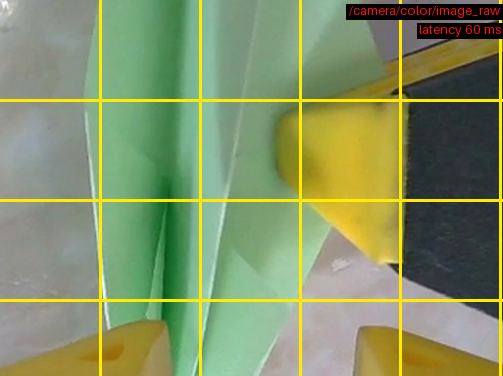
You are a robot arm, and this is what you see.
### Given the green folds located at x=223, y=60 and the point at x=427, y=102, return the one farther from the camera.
The green folds located at x=223, y=60

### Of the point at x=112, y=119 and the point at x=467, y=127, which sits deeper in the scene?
The point at x=112, y=119

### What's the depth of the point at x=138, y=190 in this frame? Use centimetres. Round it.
Approx. 14 cm

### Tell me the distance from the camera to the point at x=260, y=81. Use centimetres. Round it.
Approx. 13 cm

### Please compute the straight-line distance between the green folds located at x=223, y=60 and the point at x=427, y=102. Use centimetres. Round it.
Approx. 4 cm

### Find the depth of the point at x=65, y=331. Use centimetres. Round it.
Approx. 14 cm

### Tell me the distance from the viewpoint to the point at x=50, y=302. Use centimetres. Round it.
Approx. 14 cm

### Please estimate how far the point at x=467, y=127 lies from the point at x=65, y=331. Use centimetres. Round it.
Approx. 10 cm

